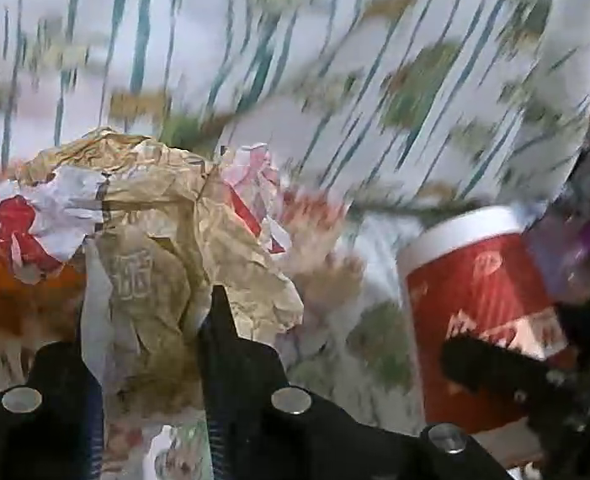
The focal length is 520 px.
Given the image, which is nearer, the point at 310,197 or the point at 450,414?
the point at 450,414

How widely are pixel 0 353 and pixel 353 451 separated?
0.230 metres

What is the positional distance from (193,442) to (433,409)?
15.0 cm

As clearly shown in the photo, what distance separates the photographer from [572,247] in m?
0.538

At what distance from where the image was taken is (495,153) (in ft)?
1.295

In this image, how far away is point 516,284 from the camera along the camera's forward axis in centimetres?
19.3

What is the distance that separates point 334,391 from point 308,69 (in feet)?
0.690

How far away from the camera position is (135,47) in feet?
0.863

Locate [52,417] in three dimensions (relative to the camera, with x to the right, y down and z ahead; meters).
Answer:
(-0.037, 0.030, 0.074)

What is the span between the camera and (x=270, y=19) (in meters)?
0.254

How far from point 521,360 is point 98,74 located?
251 millimetres

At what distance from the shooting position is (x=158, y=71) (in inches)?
10.68

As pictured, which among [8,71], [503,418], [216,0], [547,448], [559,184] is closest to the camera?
[547,448]

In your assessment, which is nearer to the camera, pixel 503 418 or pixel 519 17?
pixel 503 418

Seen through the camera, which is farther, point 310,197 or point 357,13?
point 310,197

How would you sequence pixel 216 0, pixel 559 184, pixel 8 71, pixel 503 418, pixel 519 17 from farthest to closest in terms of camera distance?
pixel 559 184 > pixel 519 17 > pixel 216 0 > pixel 8 71 > pixel 503 418

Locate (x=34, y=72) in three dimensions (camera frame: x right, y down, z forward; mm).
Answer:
(-136, -88, 239)

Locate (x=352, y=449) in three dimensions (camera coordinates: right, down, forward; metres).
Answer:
(0.010, 0.032, 0.075)

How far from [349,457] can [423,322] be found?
0.140m

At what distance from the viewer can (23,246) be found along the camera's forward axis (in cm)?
11.7

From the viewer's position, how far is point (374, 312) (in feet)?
1.321

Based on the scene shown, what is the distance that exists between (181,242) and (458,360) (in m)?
0.116

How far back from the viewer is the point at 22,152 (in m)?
0.263
